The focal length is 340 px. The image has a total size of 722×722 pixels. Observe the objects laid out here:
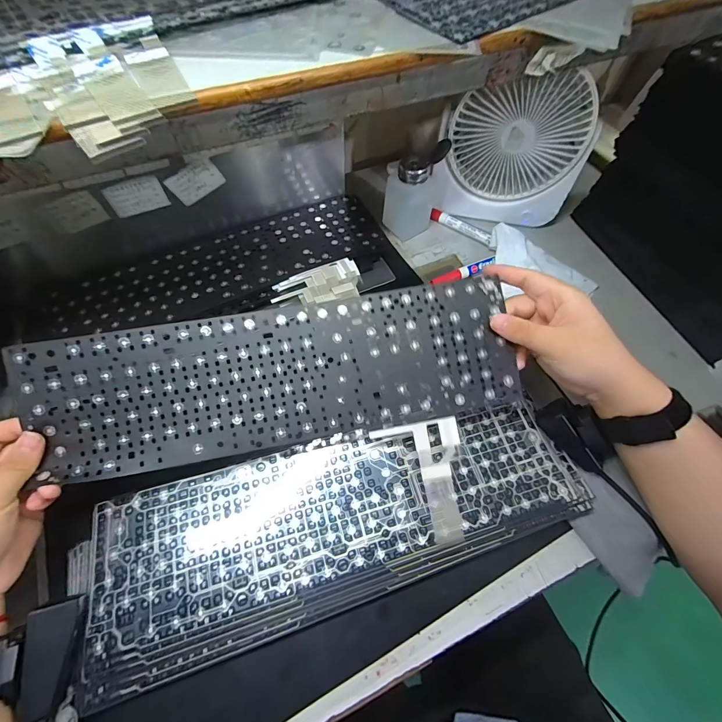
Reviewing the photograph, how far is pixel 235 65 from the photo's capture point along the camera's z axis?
0.232 metres

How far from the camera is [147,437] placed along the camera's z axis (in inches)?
11.59

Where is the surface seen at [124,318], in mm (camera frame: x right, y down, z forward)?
(-286, -52, 411)

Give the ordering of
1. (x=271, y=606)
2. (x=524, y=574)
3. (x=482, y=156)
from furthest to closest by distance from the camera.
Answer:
(x=482, y=156)
(x=524, y=574)
(x=271, y=606)

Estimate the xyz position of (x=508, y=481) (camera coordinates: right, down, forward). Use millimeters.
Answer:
(141, 115, 325)

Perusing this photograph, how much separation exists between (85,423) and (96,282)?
240mm

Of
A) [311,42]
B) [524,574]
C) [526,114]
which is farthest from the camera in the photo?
[526,114]

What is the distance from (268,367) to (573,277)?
0.427m

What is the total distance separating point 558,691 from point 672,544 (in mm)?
284

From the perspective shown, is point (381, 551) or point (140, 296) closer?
point (381, 551)

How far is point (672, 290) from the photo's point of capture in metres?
0.433

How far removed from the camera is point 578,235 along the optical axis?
52.6 centimetres

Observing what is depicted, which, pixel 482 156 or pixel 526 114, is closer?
pixel 526 114

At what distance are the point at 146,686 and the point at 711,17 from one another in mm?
764

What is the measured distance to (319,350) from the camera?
31.4 centimetres

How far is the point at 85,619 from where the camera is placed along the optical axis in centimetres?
27.0

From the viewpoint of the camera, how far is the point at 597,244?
0.514 metres

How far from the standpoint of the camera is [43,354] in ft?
0.929

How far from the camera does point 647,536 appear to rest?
0.328 metres

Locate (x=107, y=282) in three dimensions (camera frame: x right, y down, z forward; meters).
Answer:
(-0.329, -0.102, 0.441)

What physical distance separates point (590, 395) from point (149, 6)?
0.483m

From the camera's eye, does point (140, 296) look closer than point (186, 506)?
No

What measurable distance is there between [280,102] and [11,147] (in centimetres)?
15.9
